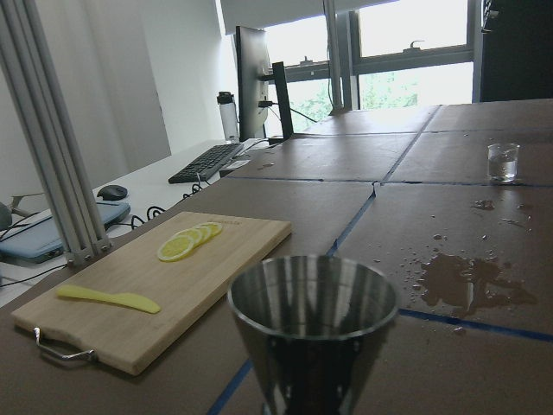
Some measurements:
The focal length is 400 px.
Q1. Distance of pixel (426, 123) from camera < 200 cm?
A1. yes

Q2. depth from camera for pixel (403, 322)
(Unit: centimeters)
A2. 42

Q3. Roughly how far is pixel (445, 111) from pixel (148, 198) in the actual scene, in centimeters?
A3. 100

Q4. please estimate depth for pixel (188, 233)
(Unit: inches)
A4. 25

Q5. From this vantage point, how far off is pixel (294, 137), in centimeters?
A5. 131

